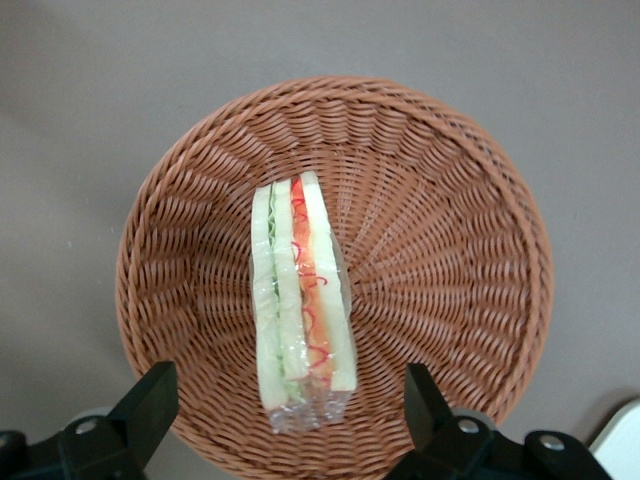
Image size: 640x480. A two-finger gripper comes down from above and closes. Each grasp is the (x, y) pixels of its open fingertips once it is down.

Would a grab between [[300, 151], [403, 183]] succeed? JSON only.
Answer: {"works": false, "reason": "misses"}

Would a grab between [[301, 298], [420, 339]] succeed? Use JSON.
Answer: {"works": false, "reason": "finger_hits_object"}

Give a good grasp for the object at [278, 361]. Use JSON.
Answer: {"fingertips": [[229, 344], [376, 301]]}

